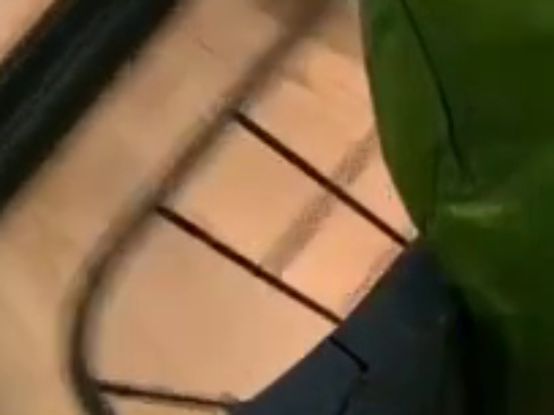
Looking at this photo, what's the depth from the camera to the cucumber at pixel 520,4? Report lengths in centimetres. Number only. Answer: 7.2
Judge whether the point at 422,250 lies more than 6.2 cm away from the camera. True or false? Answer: True
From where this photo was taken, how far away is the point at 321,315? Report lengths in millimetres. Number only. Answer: 325
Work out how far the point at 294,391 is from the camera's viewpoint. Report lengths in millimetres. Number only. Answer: 68
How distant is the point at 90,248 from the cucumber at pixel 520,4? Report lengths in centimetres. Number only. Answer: 36.8
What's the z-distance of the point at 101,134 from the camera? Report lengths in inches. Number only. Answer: 18.2
